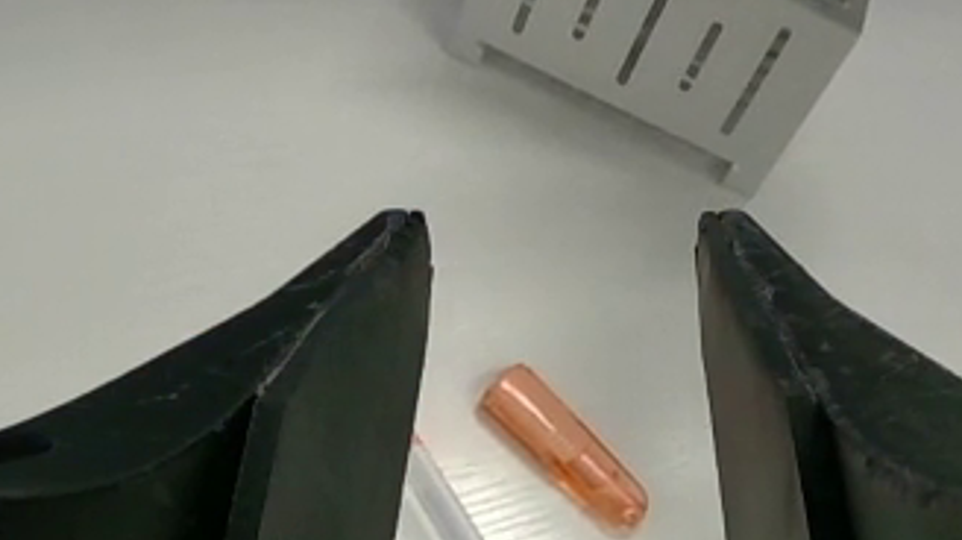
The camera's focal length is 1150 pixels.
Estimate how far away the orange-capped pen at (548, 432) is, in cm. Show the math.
True span ~ 8.3 cm
Edges: (497, 381), (638, 522)
Span in pixels = sqrt((638 - 497)**2 + (522 - 381)**2) = 199 px
Depth = focal length * true span / span in pixels = 1150 * 8.3 / 199 = 48.0 cm
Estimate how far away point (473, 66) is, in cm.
63.8
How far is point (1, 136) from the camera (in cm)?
50.8
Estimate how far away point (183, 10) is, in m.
0.595
